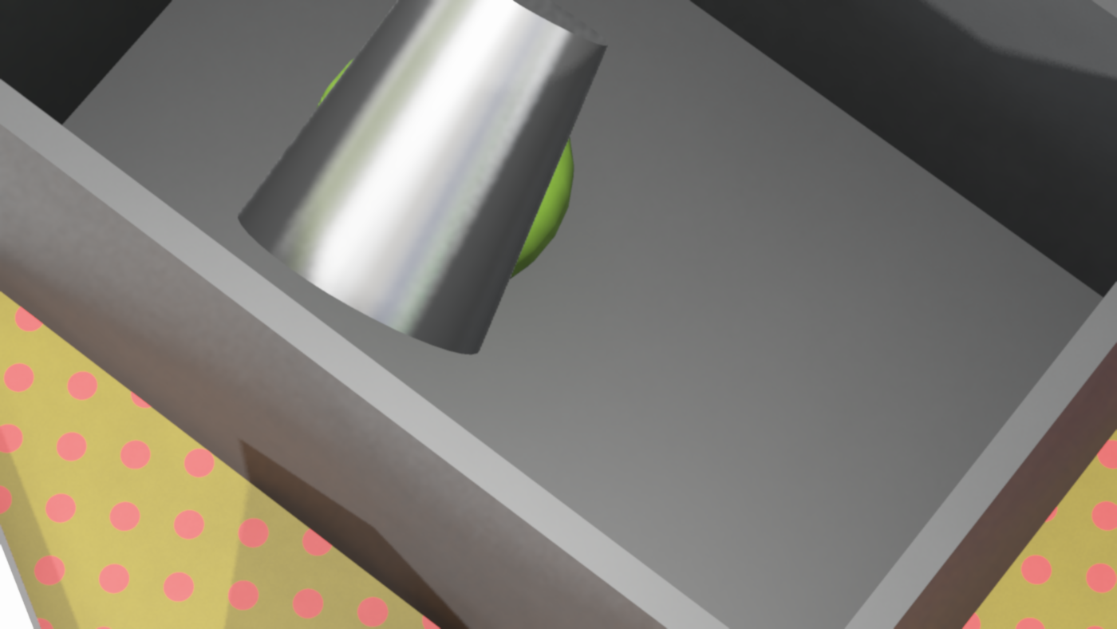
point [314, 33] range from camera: 1.187 metres
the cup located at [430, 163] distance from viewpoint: 1.033 metres
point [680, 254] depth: 1.166 metres
